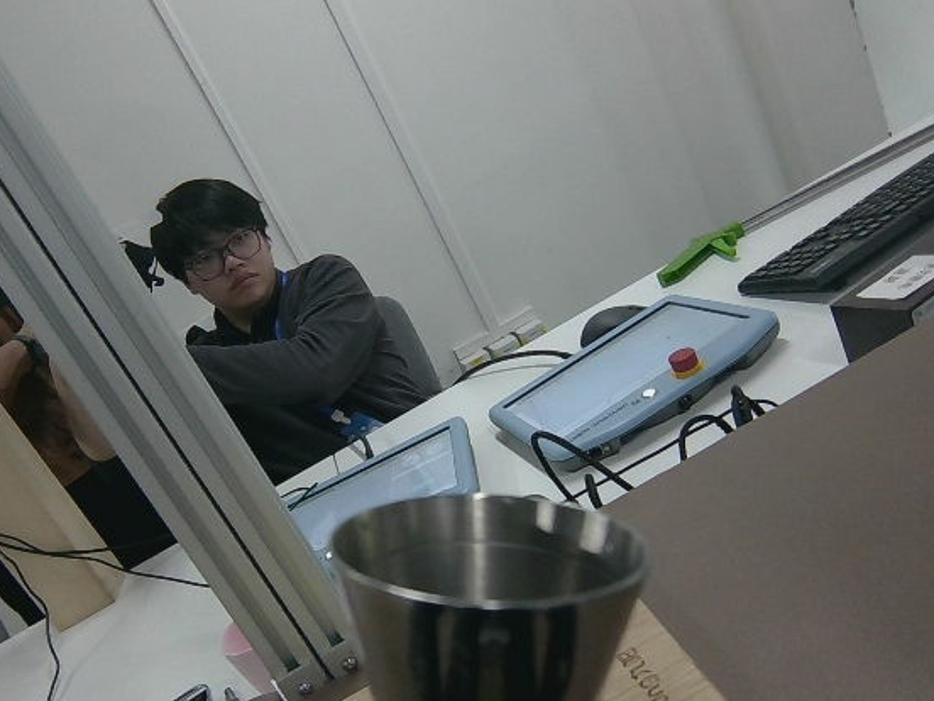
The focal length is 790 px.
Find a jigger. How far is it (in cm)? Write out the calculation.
Pixel: (489, 603)
Opposite edges: (361, 646), (616, 646)
Span in the image = 616 - 361 = 255 px
Actual span ~ 4.4 cm
Depth = focal length * actual span / span in the image = 790 * 4.4 / 255 = 13.6 cm
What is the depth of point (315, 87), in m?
2.224
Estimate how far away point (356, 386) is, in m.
1.370
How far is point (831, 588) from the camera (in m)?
0.394
